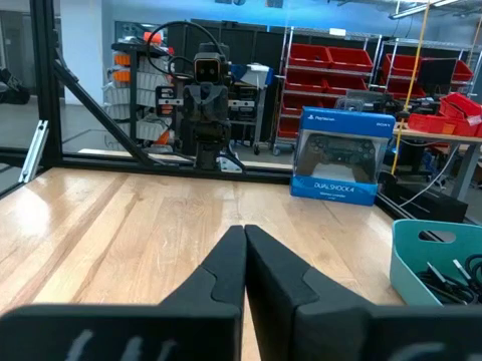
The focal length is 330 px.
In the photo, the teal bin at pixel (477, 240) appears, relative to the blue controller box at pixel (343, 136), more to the right.
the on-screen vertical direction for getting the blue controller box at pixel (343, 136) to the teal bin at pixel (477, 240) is down
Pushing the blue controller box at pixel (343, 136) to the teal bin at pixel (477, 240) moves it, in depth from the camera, closer
